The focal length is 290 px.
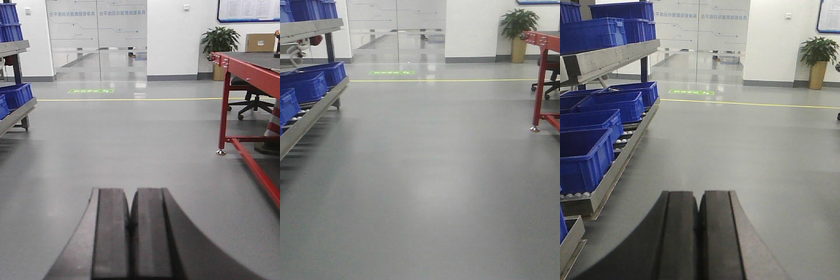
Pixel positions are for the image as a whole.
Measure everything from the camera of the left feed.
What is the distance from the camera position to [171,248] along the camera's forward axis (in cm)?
8.3

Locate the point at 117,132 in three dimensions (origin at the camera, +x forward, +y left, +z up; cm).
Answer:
(287.9, 23.1, 7.9)

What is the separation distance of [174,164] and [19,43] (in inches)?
65.35

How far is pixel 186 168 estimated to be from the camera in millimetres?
2148

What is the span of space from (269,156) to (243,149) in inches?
12.56

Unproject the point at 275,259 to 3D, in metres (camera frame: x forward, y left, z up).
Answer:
(1.353, -0.613, -0.543)

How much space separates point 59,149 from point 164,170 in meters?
0.98

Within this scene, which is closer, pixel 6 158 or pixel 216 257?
pixel 216 257

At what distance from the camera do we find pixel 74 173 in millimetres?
2113

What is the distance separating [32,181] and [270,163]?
1.72 meters

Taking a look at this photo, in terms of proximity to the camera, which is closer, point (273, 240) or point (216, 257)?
point (216, 257)

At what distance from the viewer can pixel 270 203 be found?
174.2 cm

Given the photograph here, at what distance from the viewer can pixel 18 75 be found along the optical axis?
8.933 feet

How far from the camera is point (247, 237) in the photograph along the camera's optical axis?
148.9 cm

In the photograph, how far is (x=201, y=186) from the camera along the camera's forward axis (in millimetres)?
1930

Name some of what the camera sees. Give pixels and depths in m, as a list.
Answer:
- red bench [270, 81]: 1.427 m
- scanner gun [279, 43]: 2.070 m
- cardboard box [259, 42]: 2.465 m

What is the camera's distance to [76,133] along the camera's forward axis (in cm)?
286.8

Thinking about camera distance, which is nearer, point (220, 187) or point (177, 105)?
point (220, 187)
